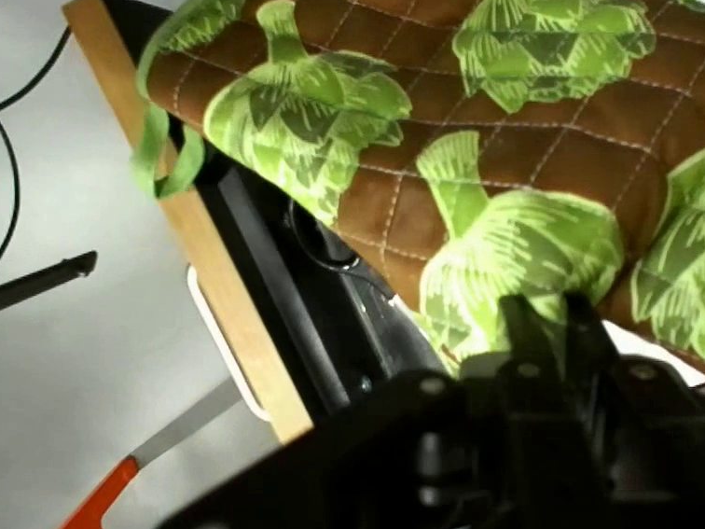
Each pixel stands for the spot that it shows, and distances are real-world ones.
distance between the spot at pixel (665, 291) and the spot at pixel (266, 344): 21.5 centimetres
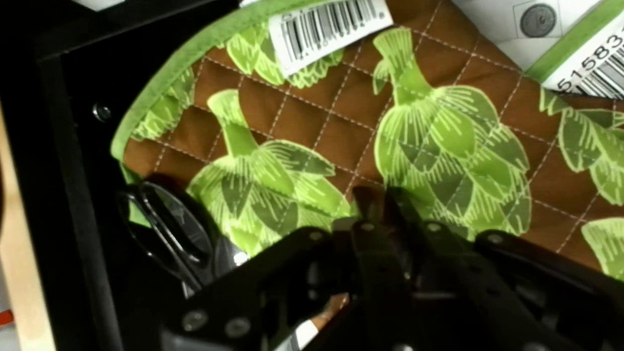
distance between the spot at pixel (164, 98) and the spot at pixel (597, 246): 19.1 centimetres
